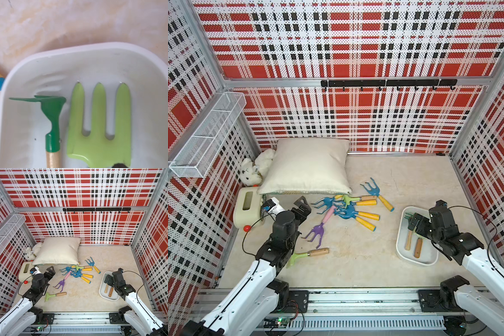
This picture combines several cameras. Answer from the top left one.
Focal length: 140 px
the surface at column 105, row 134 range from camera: 0.191 m
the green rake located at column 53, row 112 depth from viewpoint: 0.168 m
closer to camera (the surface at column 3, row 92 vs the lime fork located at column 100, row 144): the surface at column 3, row 92
